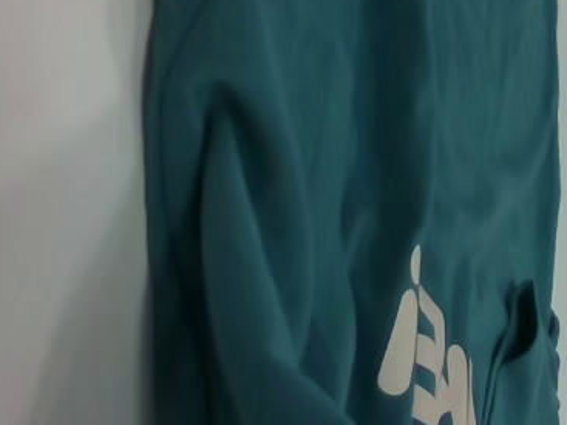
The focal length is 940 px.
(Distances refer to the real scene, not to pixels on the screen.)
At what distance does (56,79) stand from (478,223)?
0.259 metres

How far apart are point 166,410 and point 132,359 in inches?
0.57

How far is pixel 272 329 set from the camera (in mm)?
203

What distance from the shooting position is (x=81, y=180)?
0.614 ft

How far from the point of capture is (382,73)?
0.327 m

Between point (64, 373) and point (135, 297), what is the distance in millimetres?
27

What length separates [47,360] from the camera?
17.4 centimetres

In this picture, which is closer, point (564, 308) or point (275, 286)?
point (275, 286)

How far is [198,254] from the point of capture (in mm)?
208

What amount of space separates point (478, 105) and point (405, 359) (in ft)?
0.641

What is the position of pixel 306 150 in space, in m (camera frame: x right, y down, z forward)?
(0.006, -0.017, 0.257)

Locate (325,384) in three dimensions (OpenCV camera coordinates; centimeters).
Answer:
(1.1, 4.6, 24.9)

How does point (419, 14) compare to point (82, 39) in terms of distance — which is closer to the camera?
point (82, 39)

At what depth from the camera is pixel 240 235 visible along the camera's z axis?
7.85 inches

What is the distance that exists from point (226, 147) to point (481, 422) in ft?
0.929

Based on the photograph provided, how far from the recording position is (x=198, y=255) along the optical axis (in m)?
0.208

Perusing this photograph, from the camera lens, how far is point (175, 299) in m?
0.206

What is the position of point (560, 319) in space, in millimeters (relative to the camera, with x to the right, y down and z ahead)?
(203, 78, 678)

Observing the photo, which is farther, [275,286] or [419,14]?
[419,14]

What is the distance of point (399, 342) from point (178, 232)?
4.75 inches

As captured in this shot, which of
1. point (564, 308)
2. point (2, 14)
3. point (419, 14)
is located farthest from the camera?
point (564, 308)

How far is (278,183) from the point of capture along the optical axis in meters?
0.215

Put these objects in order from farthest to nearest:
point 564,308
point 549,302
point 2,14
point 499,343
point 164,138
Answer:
point 564,308
point 549,302
point 499,343
point 164,138
point 2,14
